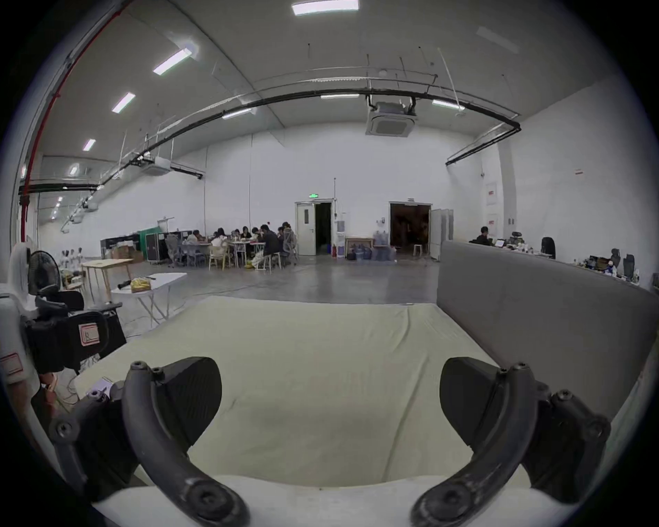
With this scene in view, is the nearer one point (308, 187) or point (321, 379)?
point (321, 379)

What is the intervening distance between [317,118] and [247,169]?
330.7 centimetres

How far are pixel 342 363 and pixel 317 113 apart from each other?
286.77 inches

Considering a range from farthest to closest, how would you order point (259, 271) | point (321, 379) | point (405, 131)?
1. point (259, 271)
2. point (405, 131)
3. point (321, 379)

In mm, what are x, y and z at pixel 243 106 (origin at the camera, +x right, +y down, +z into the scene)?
(-1723, -3143, 2866)

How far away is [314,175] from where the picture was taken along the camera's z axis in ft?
21.63

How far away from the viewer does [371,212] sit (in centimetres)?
665.4

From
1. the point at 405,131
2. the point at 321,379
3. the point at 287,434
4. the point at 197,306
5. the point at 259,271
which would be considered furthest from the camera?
the point at 259,271

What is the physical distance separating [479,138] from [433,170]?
97.56 inches

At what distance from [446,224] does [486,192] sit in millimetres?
2703

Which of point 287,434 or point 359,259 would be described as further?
point 359,259

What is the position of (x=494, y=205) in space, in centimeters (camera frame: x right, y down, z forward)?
(600.9, -212.9, 527.8)

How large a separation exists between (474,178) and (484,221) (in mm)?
1715

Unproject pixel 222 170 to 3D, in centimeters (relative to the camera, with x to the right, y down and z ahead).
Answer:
(-441.3, -383.4, 676.3)

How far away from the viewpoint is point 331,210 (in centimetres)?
683.1

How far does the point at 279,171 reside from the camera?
21.837ft

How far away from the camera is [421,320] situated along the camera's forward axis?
1.14m

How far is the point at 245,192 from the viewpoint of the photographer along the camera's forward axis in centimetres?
688.2

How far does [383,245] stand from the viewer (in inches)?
248.66

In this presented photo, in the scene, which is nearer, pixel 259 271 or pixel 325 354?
pixel 325 354

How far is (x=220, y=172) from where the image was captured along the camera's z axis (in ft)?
22.25

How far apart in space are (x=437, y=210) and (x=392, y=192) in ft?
5.52

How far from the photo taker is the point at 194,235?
543.5cm
